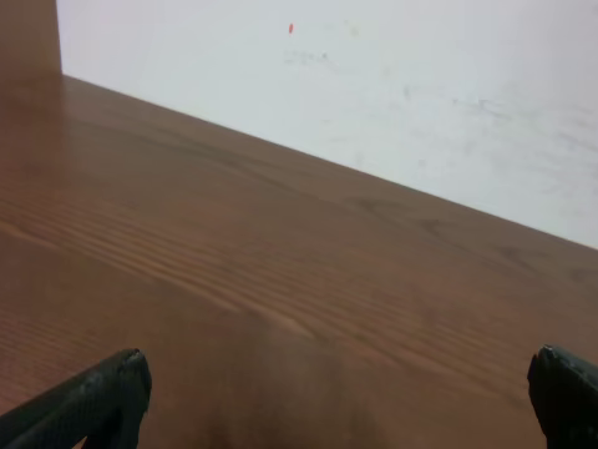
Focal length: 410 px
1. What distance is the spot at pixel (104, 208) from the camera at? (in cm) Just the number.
40.9
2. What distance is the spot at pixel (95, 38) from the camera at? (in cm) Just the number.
63.3
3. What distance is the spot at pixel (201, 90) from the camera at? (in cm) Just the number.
62.5
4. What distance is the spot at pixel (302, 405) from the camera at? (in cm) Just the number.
27.1
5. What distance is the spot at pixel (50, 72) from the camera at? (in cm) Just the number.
65.7
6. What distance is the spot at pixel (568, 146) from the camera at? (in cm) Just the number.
51.0
